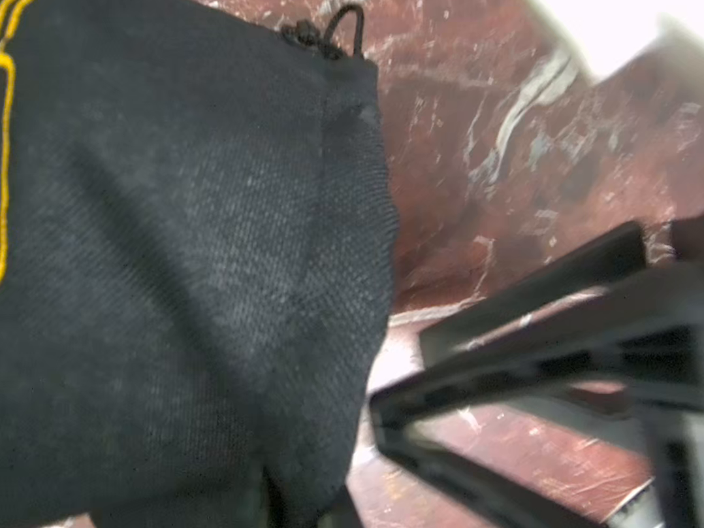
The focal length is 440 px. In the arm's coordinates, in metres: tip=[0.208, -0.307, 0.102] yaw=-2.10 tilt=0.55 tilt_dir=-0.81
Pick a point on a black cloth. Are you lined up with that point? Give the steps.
Black cloth: at (31, 211)
Spot straight below the gripper: (289, 467)
Error right in the picture ≈ -0.069 m
Error up in the picture ≈ 0.055 m
Picture right, in the arm's axes = (cos(yaw), sin(yaw)) = (cos(-2.10), sin(-2.10)) = (-0.505, -0.863)
Picture up, in the arm's axes = (-sin(yaw), cos(yaw)) = (0.863, -0.505)
Move = error right × picture right + error up × picture up = -0.069 × (-0.505, -0.863) + 0.055 × (0.863, -0.505) = (0.082, 0.032) m
Goal = tip + move = (0.208, -0.307) + (0.082, 0.032) = (0.290, -0.275) m
Distance to move = √(0.082² + 0.032²) = 0.088 m
Lined up (within 0.02 m)? 0.088 ≥ 0.02, so no
